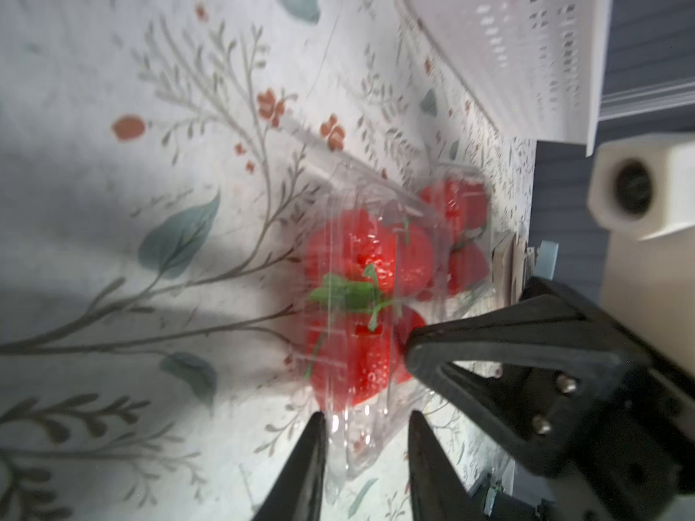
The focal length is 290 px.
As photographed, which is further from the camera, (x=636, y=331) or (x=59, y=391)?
(x=636, y=331)

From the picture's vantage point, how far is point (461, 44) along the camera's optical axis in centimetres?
21.3

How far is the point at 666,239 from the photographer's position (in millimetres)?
99

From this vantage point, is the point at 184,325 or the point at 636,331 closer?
the point at 184,325

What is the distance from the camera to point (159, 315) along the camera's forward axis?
9.1 centimetres

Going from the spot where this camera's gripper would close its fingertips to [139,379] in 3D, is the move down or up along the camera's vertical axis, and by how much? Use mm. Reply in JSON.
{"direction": "up", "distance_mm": 18}

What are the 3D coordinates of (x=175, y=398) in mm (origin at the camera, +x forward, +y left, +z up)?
(95, 54, -41)

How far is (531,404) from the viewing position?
119 millimetres

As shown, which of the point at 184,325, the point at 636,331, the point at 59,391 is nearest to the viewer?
the point at 59,391

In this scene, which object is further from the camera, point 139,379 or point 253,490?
point 253,490

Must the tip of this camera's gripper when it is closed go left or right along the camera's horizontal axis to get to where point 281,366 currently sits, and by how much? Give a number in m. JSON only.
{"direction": "left", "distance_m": 0.034}

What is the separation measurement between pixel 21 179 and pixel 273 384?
0.308 ft

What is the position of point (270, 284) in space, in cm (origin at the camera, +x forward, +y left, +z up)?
(12.0, 3.1, -0.9)

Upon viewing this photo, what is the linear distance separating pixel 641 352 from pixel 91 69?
184 millimetres

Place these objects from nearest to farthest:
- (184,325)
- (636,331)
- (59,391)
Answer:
(59,391)
(184,325)
(636,331)

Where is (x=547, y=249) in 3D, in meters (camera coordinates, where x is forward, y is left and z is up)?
(0.515, -0.368, 0.018)

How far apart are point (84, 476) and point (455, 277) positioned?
0.605ft

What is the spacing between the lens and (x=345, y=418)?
0.107 meters

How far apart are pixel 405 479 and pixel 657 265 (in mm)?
209

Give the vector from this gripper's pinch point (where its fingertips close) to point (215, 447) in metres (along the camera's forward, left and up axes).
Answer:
(0.011, 0.052, -0.011)

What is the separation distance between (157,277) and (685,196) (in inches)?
6.44

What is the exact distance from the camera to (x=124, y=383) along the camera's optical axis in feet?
0.279

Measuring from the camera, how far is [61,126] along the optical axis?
7.3 centimetres

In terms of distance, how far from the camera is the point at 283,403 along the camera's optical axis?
12.8cm

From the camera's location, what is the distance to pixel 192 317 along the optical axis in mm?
98

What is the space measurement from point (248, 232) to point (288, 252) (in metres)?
0.020

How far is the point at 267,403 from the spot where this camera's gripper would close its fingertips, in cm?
4.7
